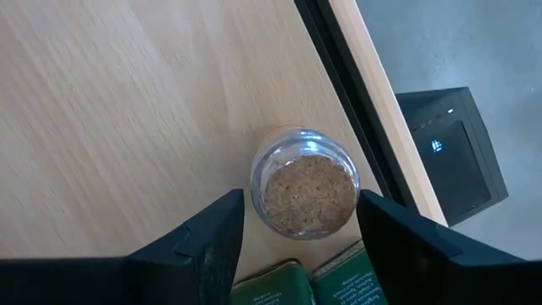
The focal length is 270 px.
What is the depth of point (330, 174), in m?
0.089
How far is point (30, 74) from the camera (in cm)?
13.2
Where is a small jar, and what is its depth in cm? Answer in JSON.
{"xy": [303, 173], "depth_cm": 8.9}
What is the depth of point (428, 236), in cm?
6.7
